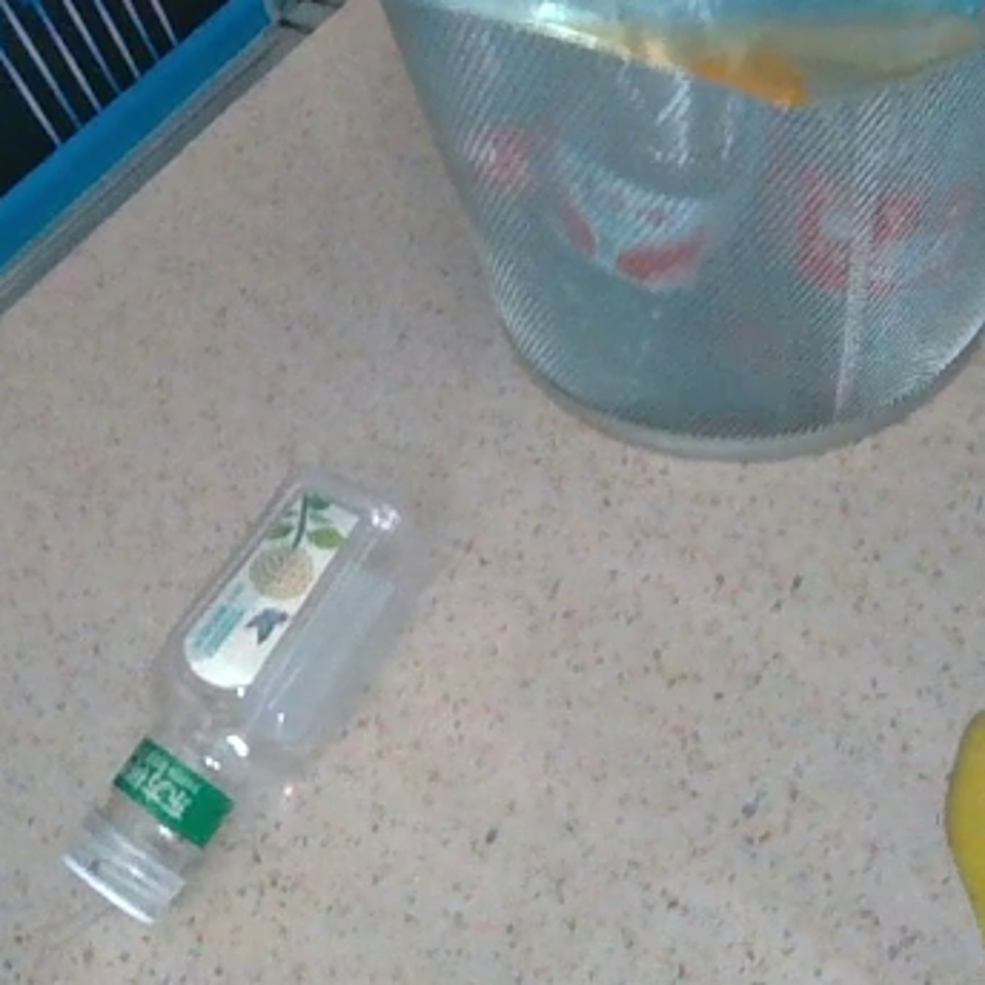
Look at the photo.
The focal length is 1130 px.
> Looking at the picture, would you say the bin located at (745,230) is left or right of the green-labelled bottle located at (244,688)?
right
> Against the green-labelled bottle located at (244,688), is the bin located at (745,230) down or up in the picture?
up
